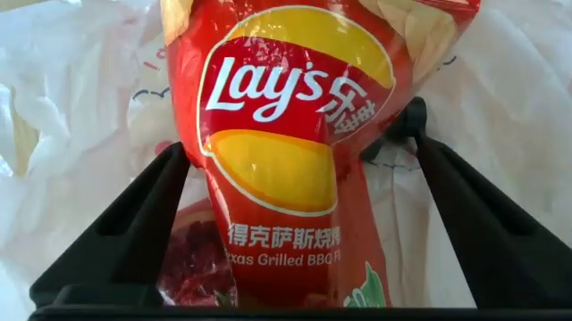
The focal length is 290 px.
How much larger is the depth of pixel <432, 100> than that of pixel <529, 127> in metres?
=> Approx. 0.033 m.
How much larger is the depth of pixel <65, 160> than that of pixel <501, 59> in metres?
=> Approx. 0.035 m.
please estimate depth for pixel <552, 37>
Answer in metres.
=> Approx. 0.172 m.
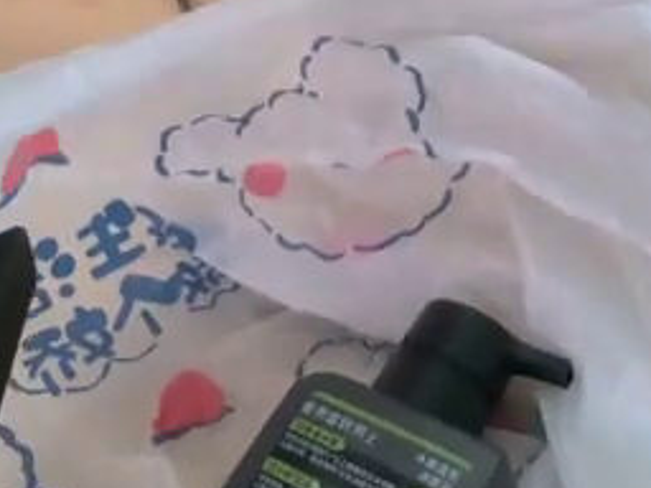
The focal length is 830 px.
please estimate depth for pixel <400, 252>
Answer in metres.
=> Approx. 0.250 m.
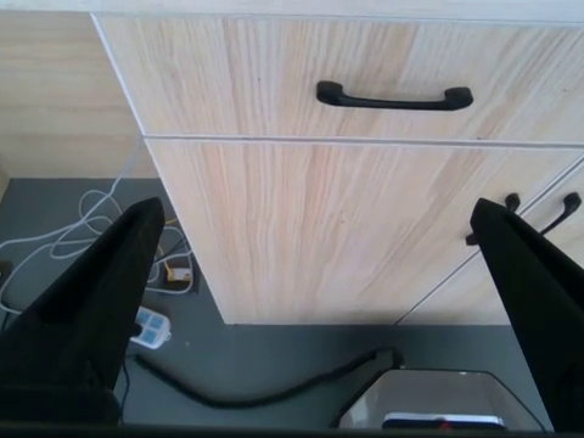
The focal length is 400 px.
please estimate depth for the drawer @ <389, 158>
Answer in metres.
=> Approx. 0.416 m.
